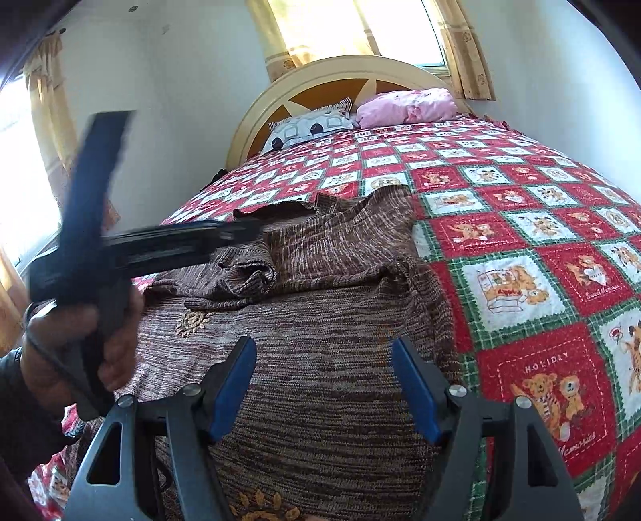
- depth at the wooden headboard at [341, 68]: 1197 mm
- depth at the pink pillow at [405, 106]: 1001 mm
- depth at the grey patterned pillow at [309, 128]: 1263 mm
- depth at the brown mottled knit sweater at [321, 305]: 193 mm
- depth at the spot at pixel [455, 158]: 440 mm
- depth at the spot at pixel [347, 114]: 1262 mm
